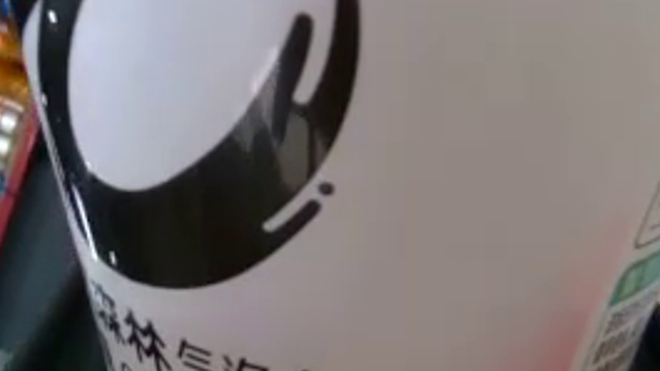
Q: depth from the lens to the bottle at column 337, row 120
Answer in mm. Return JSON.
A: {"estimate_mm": 59}
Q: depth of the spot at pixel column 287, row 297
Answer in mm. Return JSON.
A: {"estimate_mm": 66}
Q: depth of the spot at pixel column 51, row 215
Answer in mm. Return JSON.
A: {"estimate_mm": 2104}
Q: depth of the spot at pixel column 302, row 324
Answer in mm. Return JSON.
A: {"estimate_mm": 67}
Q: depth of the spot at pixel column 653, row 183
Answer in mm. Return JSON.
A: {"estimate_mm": 65}
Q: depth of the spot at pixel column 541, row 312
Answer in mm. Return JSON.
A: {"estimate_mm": 68}
